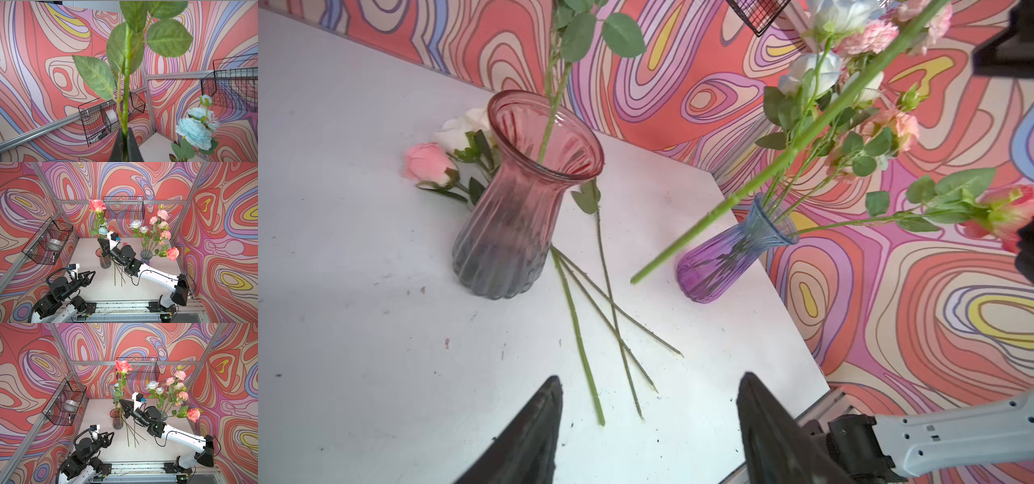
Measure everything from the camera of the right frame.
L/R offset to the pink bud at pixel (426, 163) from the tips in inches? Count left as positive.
11.1
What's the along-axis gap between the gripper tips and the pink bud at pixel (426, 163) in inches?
11.5
